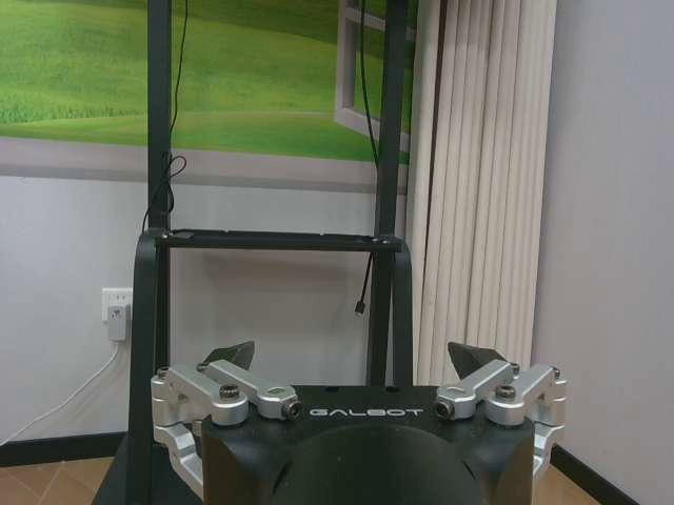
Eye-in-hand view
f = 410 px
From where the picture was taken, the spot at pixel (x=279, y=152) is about 104.7 cm away.
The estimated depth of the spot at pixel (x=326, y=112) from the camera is 106.3 cm.
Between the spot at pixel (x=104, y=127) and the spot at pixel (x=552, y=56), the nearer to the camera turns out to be the spot at pixel (x=104, y=127).
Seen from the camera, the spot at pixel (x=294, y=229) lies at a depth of 108.6 cm.
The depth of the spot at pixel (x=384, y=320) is 101.9 cm.
